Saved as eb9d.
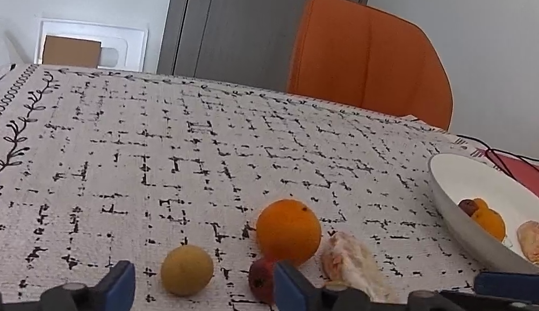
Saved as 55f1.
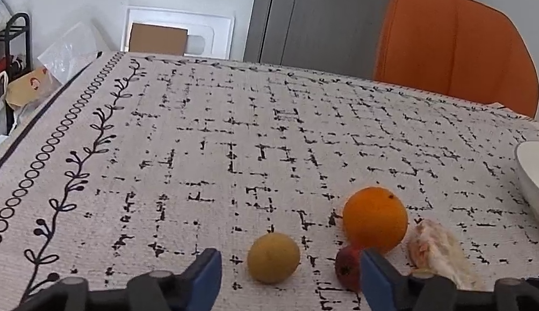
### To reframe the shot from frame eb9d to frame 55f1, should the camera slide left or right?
left

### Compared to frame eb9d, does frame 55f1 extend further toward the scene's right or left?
left

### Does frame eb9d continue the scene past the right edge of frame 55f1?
yes

